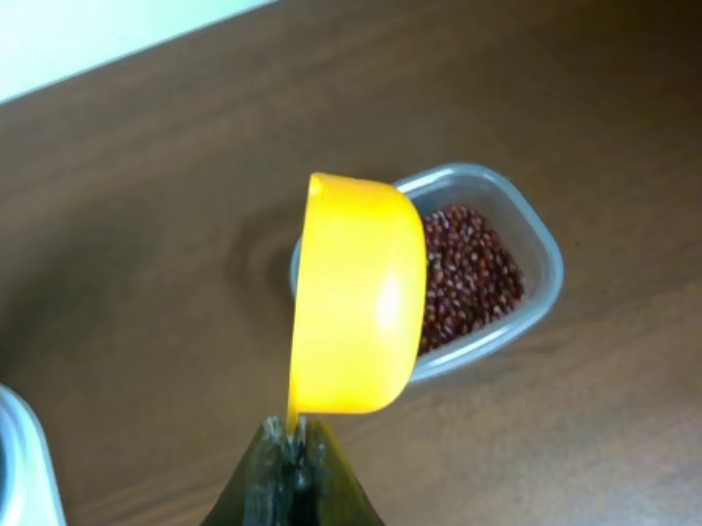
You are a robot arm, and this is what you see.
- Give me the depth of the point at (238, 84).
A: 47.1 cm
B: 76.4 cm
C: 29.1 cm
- A
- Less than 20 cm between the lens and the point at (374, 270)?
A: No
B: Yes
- B
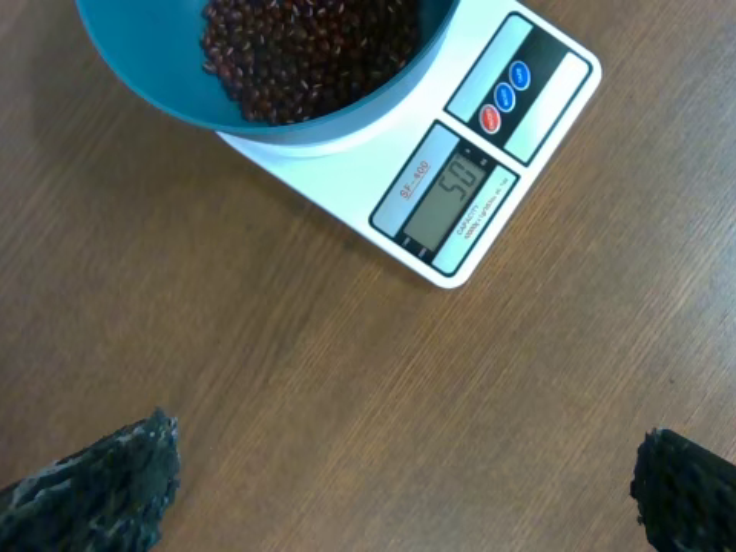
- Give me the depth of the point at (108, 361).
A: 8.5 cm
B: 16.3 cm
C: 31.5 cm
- C
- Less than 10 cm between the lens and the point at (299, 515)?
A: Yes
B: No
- B
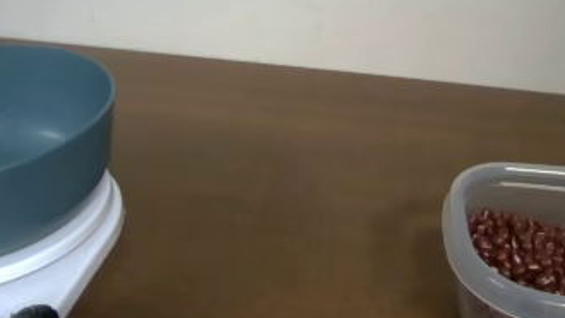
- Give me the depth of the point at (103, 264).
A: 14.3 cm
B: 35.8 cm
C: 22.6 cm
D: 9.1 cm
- B
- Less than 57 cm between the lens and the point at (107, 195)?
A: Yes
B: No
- A
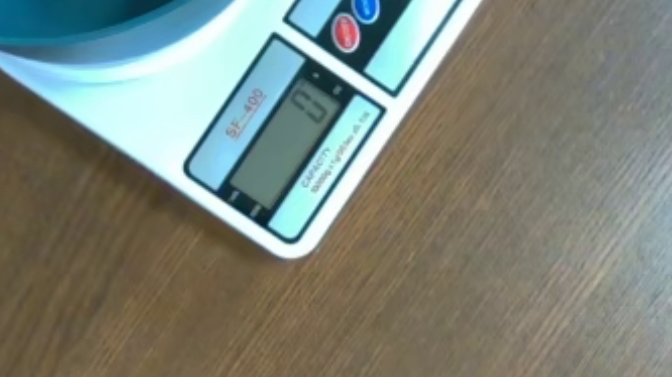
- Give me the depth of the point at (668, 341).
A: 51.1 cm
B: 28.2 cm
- B
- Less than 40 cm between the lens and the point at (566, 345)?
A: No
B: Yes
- B
